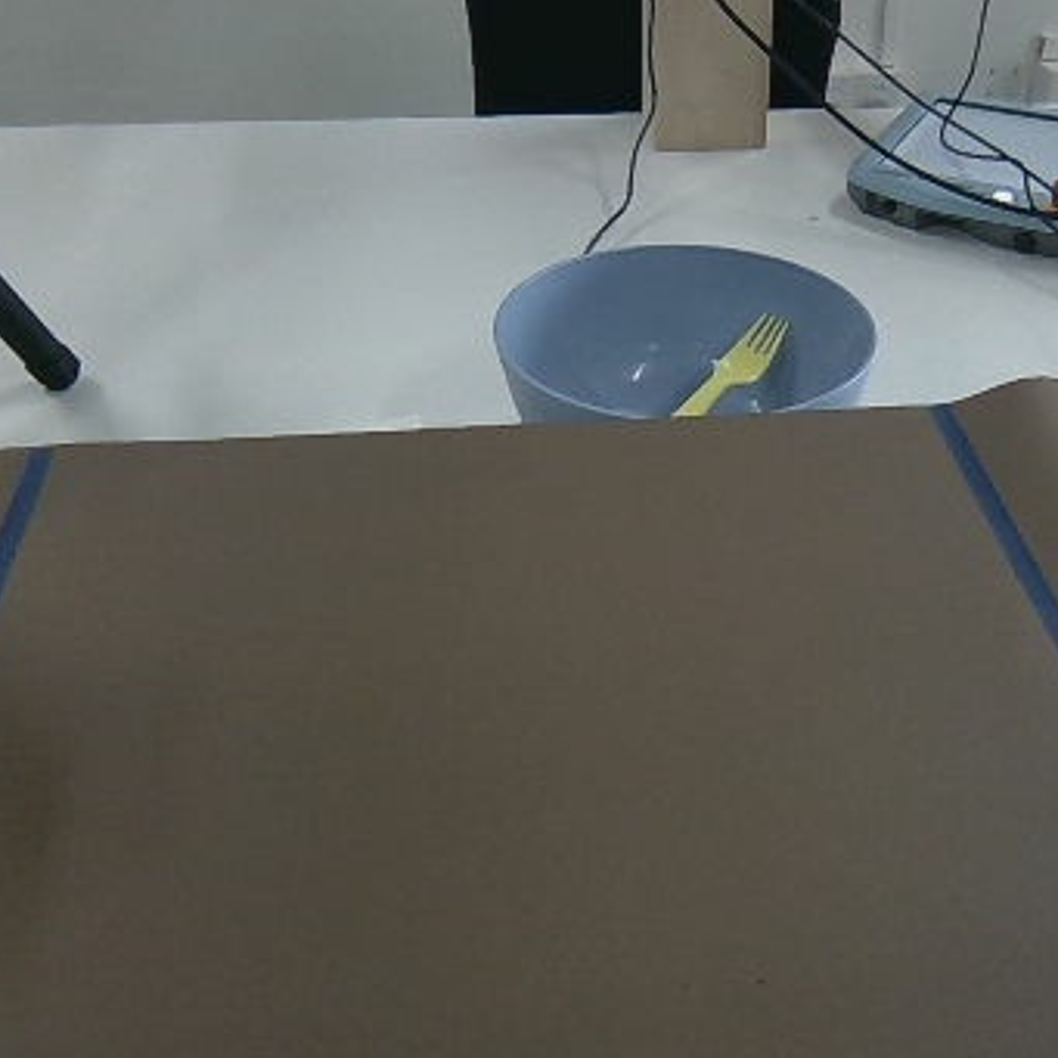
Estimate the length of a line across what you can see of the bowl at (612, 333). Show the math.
True span ≈ 19.5 cm
Opposite edges: (494, 337), (873, 324)
Span in the image = √((873 − 494)² + (337 − 324)²) = 379 px
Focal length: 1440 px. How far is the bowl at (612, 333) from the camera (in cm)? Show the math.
Depth = focal length × true span / span in the image = 1440 × 19.5 / 379 = 74.1 cm
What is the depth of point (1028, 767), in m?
0.489
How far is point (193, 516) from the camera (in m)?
0.581
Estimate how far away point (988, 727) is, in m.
0.503
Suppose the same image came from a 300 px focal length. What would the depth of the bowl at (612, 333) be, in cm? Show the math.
Depth = focal length × true span / span in the image = 300 × 19.5 / 379 = 15.4 cm
